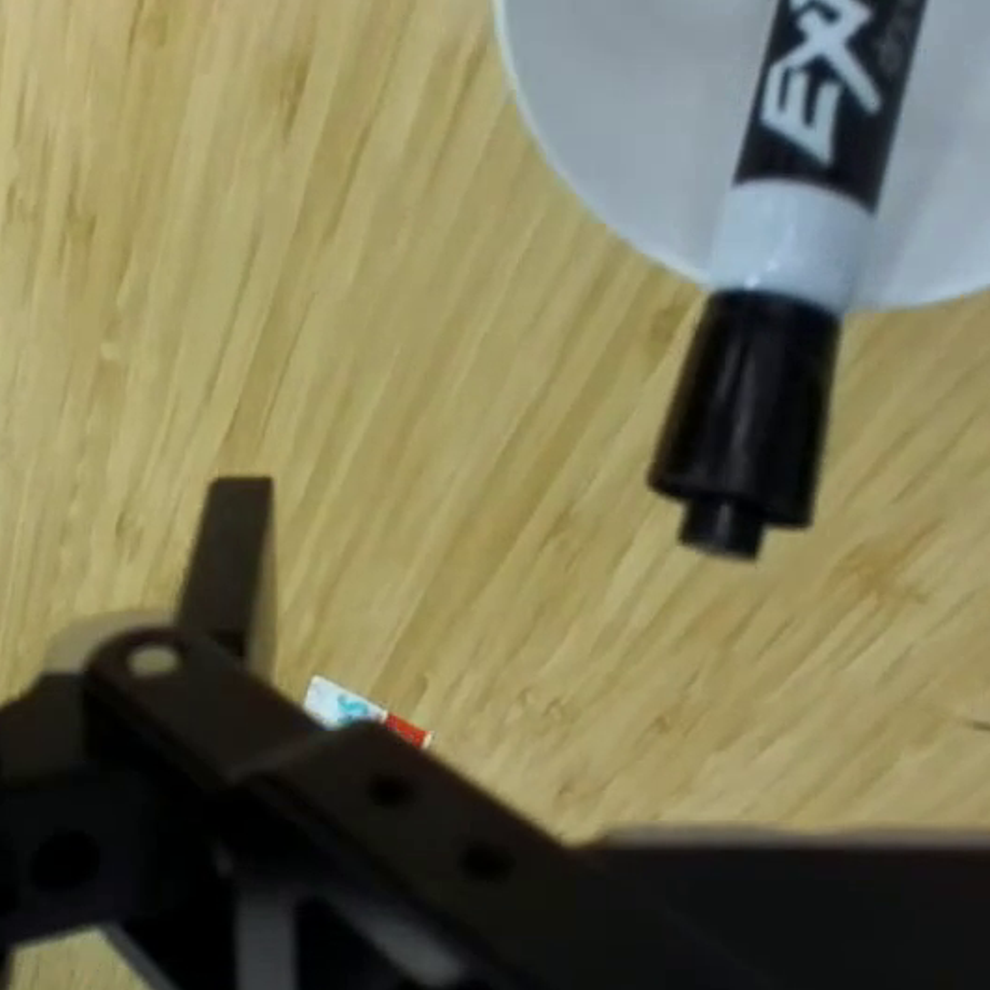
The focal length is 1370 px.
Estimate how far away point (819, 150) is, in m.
0.15
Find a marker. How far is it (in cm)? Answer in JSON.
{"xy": [741, 448], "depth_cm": 14.2}
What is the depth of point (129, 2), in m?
0.28
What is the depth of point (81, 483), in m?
0.38
